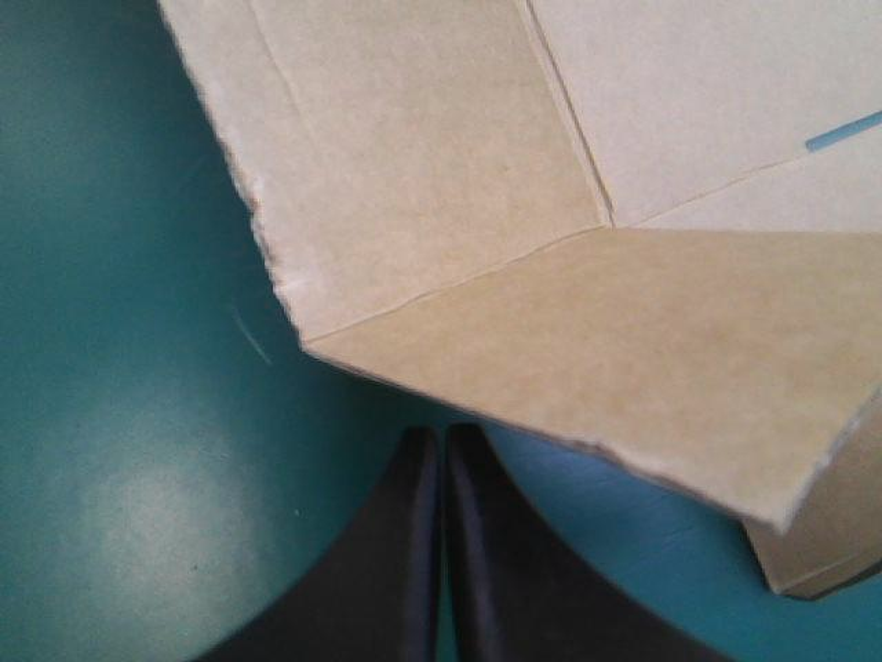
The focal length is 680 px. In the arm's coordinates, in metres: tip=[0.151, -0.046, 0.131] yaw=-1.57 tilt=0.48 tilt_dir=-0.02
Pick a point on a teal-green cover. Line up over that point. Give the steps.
Teal-green cover: at (132, 510)
Going straight down, the gripper lands at: (439, 443)
Error right in the image ≈ -0.081 m
Error up in the image ≈ -0.015 m
Image right, in the arm's axes = (cos(yaw), sin(yaw)) = (cos(-1.57), sin(-1.57)) = (0.001, -1.000)
Image up, in the arm's axes = (-sin(yaw), cos(yaw)) = (1.000, 0.001)
Move = error right * image right + error up * image up = -0.081 * (0.001, -1.000) + (-0.015) * (1.000, 0.001) = (-0.015, 0.081) m
New position = tip + move = (0.151, -0.046) + (-0.015, 0.081) = (0.136, 0.035) m
Length of the move = sqrt((-0.015)^2 + 0.081^2) = 0.082 m
Lined up before moving (within 0.02 m)? 0.082 >= 0.02, so no
